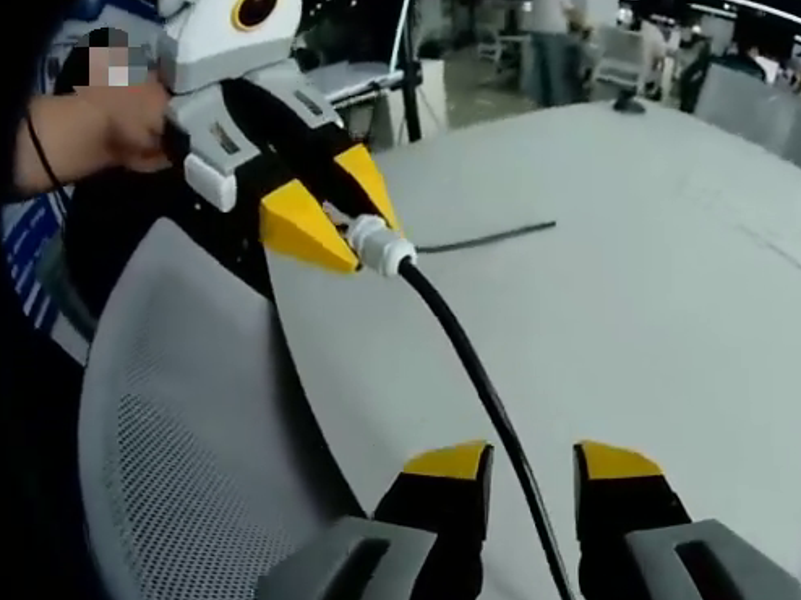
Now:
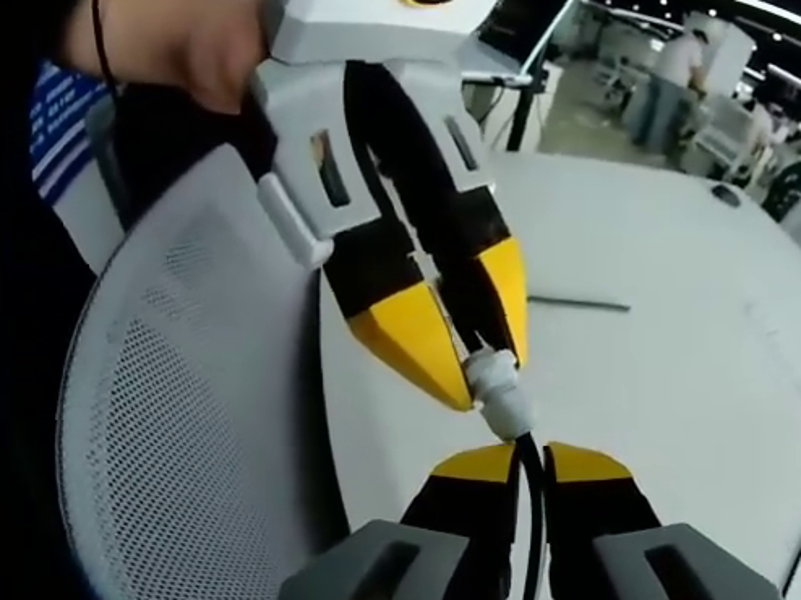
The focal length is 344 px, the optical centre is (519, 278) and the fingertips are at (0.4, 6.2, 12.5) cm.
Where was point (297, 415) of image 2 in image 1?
[287, 416]
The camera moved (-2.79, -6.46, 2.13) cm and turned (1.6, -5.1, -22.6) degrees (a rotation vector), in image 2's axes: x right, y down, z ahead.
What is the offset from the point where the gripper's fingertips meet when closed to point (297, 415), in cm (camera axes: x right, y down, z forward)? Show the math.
Same point in image 1: (287, 416)
Lens distortion: too large to triangulate
Depth by eye ≈ 22.0 cm
Right of the camera ≈ -18.0 cm
Down from the camera ≈ 11.1 cm
From the fingertips = (right, down, depth) − fingertips = (-18.0, 11.1, 22.0) − (0.4, 6.2, 12.5) = (-18.4, 4.9, 9.5) cm
If I closed now, would that point be between the fingertips? no
